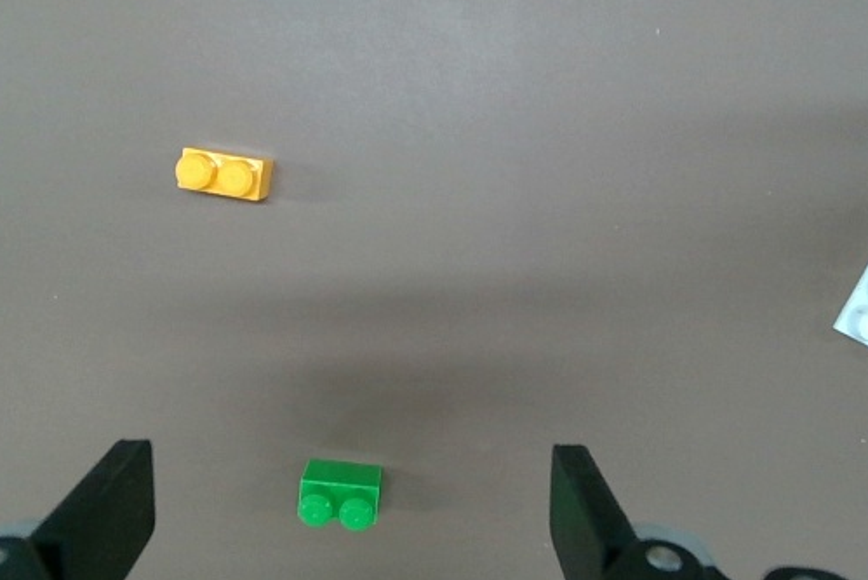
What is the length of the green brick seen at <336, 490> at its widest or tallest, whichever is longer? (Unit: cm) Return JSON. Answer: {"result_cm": 6.3}
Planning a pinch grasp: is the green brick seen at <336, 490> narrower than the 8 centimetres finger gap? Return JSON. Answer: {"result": true}
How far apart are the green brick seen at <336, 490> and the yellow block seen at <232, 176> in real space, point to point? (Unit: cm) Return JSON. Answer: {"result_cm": 25.8}
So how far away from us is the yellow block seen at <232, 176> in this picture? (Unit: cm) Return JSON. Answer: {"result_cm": 50.0}
